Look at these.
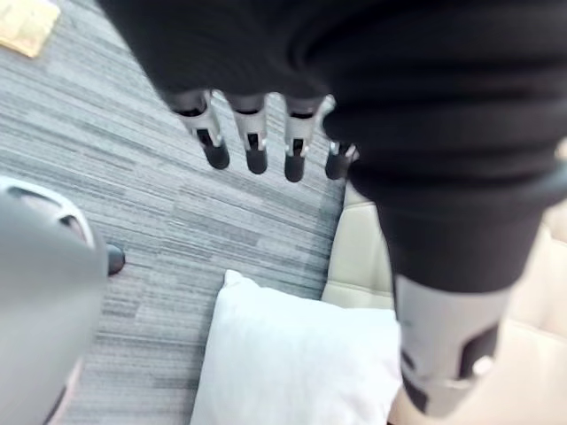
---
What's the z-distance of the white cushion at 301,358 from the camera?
0.415 m

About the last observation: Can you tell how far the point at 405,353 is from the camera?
0.081 m

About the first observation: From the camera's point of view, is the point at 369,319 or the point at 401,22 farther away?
the point at 369,319

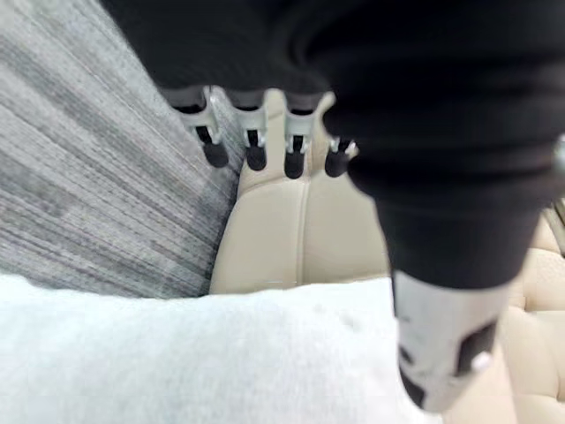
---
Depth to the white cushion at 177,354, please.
0.140 m

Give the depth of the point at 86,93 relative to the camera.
0.354 m

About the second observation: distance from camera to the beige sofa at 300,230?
0.349 m

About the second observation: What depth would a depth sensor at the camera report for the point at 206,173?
0.518 m

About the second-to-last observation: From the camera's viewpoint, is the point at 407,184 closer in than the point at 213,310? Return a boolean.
true

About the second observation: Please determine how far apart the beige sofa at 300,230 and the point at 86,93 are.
0.338 m

